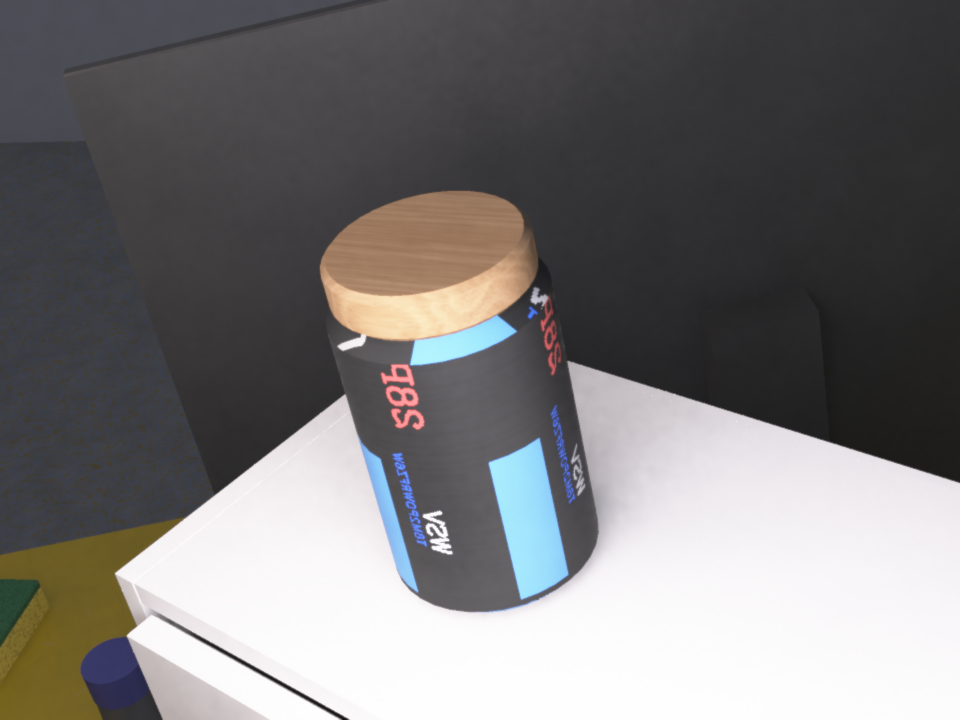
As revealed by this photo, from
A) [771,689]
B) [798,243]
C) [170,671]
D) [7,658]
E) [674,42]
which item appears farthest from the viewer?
[7,658]

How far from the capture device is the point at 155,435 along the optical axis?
2.873 metres

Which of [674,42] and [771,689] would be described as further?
[674,42]

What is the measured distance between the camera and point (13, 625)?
43.08 inches

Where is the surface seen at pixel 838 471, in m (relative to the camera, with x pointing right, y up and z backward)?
(0.120, -0.037, -0.522)

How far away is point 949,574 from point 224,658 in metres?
0.235

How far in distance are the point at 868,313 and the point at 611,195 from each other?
0.159m

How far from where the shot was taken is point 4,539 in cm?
269.4

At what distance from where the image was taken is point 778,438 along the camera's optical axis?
0.543 meters

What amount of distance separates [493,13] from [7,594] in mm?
636

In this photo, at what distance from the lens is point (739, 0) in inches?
27.71

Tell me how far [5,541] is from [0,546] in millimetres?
13

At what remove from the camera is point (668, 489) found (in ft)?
1.742

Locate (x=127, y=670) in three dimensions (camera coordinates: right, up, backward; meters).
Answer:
(-0.163, -0.143, -0.721)

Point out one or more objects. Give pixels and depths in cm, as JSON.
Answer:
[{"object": "jar", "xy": [462, 399], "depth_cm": 44.4}]

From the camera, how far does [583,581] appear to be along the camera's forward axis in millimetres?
501

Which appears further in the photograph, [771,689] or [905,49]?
[905,49]

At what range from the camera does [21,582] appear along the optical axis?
44.35 inches
